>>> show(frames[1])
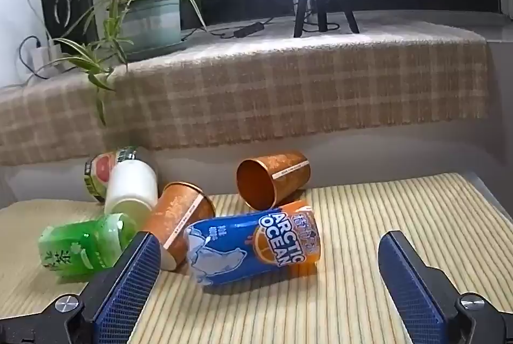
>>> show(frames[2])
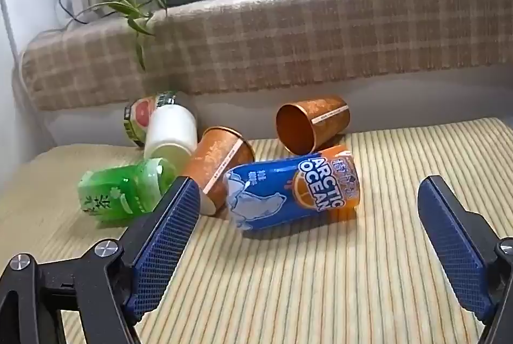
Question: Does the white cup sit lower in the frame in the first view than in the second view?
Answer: yes

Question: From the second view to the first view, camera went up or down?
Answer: up

